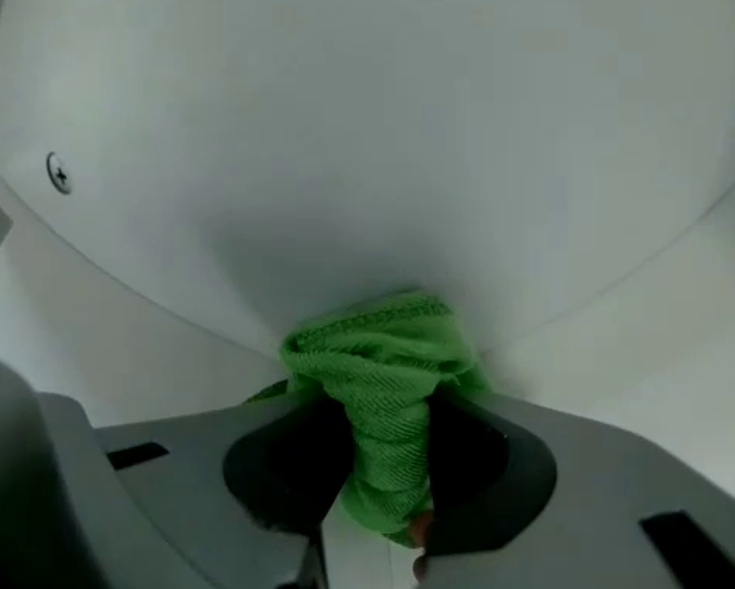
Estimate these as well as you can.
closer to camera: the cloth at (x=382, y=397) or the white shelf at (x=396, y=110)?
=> That would be the white shelf.
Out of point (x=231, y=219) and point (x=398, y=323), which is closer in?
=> Point (x=231, y=219) is nearer.
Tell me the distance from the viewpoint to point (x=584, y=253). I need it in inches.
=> The depth is 2.8 in.
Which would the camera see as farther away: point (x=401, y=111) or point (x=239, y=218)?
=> Point (x=239, y=218) is further.
